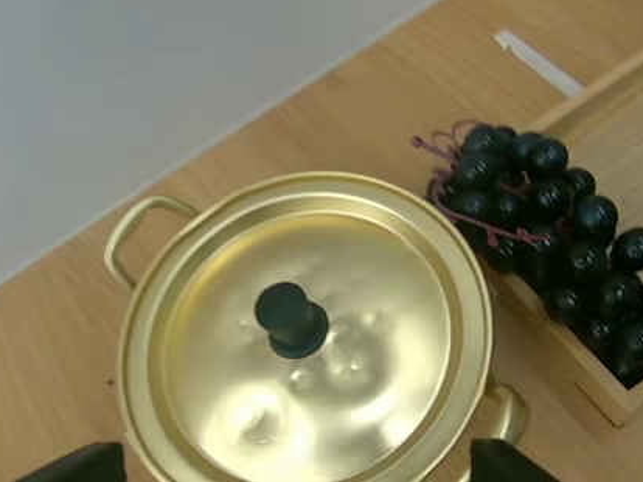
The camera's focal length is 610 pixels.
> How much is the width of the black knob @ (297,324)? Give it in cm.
Something like 2.4 cm.
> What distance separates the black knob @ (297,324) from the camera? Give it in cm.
I'd say 24.5 cm.
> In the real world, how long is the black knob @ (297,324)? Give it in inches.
1.3 in end to end.
